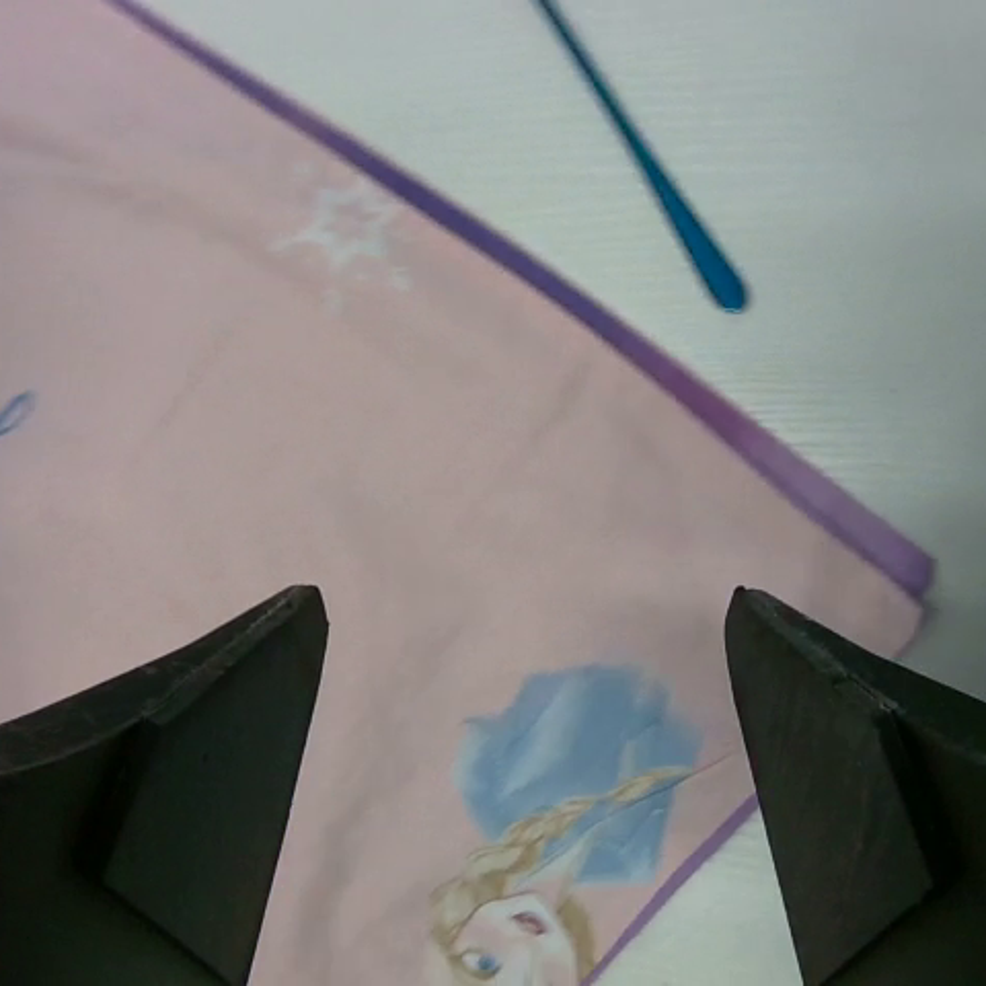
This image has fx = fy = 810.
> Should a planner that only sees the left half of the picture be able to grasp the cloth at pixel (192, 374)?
yes
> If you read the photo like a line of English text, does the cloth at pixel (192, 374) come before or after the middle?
before
